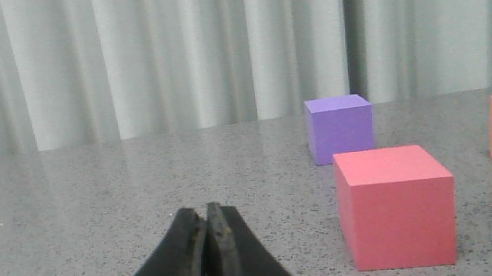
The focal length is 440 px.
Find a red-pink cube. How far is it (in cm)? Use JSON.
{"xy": [395, 191], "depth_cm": 27.1}
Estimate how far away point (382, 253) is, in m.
0.284
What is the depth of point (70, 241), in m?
0.400
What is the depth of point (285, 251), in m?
0.326
